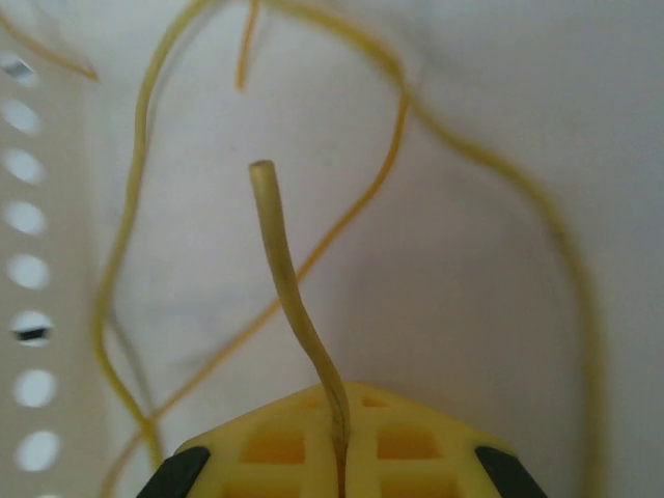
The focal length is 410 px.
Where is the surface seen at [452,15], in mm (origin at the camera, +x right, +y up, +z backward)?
(29, 57, -97)

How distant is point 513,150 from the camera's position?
0.295 feet

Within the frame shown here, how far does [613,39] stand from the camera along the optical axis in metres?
0.085

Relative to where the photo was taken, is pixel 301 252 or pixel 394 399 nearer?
pixel 394 399

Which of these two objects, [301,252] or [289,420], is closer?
[289,420]

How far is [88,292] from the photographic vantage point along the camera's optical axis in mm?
125

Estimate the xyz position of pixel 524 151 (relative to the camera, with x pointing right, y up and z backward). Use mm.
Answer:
(42, 22, -89)

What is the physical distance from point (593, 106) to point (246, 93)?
8.5cm

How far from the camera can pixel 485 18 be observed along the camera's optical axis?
9.4 centimetres

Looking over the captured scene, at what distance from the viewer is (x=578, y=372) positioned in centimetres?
8.2

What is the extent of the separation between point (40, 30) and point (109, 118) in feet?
0.159

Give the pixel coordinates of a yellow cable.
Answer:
[294, 289]

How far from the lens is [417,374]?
9.2cm

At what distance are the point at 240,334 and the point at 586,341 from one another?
80mm

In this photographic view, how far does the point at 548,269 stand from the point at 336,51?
74 millimetres

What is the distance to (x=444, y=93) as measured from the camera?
9.6 cm

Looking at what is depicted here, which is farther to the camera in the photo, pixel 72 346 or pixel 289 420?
pixel 72 346

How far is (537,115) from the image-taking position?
89 millimetres
